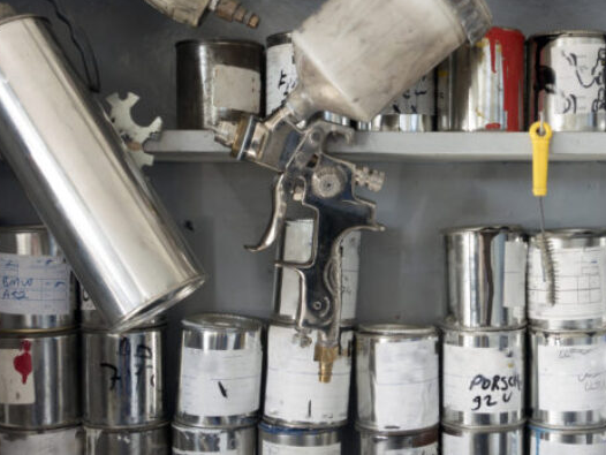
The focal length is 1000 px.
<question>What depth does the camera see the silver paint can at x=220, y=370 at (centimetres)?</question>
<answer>Roughly 84.1 centimetres</answer>
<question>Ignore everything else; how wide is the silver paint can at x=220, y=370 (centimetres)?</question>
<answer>Roughly 6.9 centimetres</answer>
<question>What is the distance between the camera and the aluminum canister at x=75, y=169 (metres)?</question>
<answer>Roughly 0.756 metres</answer>
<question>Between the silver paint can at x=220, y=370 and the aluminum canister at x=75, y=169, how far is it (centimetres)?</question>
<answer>Roughly 21.5 centimetres</answer>
